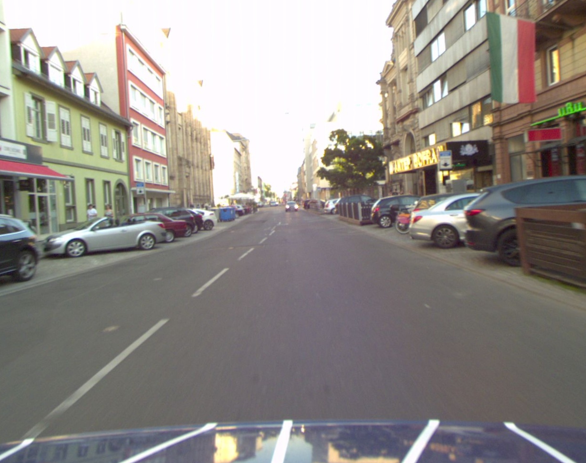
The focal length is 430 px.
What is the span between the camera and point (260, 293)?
8.02 metres

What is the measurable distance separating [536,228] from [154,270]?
917 cm

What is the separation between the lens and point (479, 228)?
8527mm

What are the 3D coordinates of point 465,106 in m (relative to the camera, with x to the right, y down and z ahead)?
(10.43, -7.55, 25.80)

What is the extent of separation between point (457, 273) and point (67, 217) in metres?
21.1

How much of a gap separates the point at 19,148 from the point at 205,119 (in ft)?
176

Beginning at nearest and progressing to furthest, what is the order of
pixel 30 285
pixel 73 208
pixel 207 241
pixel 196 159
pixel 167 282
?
pixel 167 282 < pixel 30 285 < pixel 207 241 < pixel 73 208 < pixel 196 159

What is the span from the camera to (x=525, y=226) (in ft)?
23.9

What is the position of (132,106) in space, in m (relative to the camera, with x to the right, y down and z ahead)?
(-12.79, -10.04, 33.68)

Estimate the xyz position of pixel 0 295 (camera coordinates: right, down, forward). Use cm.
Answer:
(-636, 136, 943)

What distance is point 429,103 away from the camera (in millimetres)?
32643

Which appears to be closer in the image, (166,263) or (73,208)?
(166,263)

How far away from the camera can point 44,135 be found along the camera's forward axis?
21361 mm

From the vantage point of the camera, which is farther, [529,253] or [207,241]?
[207,241]

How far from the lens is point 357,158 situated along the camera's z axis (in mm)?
60851

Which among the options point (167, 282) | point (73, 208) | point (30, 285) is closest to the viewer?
point (167, 282)

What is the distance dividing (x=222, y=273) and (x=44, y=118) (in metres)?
16.9

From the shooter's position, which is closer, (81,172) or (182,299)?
(182,299)

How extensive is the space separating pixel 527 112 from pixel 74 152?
23.7 meters

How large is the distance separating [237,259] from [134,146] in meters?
25.3

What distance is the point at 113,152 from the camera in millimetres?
30114

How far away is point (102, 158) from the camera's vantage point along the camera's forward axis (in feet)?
92.8

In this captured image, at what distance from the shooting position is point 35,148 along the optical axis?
18.6 meters
